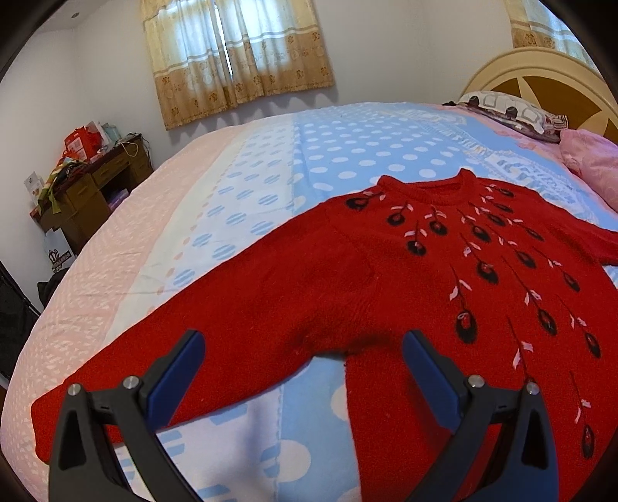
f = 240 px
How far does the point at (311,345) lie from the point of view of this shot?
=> 156 mm, roughly.
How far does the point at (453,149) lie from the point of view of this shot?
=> 392 mm, roughly.
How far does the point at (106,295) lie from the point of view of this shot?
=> 247 mm, roughly.
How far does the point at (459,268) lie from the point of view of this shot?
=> 179 mm, roughly.
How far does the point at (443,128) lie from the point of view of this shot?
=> 523 mm, roughly.
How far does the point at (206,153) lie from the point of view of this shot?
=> 680 mm, roughly.
